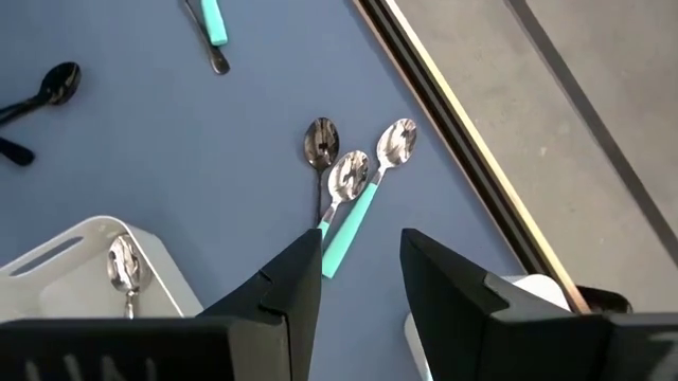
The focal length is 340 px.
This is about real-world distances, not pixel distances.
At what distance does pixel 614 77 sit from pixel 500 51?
0.53 meters

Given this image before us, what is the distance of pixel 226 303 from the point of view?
0.06 meters

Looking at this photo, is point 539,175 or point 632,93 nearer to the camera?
point 539,175

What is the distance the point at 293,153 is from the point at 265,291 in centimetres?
32.2

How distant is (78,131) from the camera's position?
0.36 meters

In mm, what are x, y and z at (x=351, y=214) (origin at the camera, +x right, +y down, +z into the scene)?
(15, 25, 369)

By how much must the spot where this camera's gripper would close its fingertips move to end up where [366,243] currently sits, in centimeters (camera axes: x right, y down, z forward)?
(2.1, 3.9, 26.6)

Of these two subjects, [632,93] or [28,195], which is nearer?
[28,195]

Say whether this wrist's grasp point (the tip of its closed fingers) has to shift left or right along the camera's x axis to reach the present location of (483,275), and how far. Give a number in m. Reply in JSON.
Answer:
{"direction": "right", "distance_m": 0.020}

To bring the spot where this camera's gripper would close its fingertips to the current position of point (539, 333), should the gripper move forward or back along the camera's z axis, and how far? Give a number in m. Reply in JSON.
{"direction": "back", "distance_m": 0.064}

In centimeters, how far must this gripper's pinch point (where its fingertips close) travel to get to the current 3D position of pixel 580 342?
7.3

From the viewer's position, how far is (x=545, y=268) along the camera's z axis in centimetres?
38.6

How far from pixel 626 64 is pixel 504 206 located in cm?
161.7

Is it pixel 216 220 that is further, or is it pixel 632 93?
pixel 632 93

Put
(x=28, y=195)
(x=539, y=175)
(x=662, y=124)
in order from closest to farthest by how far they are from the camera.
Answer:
1. (x=28, y=195)
2. (x=539, y=175)
3. (x=662, y=124)

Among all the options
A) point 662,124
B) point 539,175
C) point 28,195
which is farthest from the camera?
point 662,124

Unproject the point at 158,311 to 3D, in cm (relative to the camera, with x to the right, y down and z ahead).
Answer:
(-17.4, 11.8, 33.4)

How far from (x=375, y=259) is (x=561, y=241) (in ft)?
3.94

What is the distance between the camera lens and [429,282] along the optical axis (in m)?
0.08

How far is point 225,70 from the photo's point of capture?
0.39 meters

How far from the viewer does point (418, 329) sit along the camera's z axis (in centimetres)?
9.1

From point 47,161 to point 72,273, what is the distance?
119 millimetres

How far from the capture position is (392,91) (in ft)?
1.34

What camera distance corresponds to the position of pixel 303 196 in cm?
37.5

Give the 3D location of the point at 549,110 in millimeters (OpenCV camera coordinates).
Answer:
(851, -320, 1371)

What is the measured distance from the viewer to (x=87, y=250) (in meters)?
0.31

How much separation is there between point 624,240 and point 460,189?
1346 mm
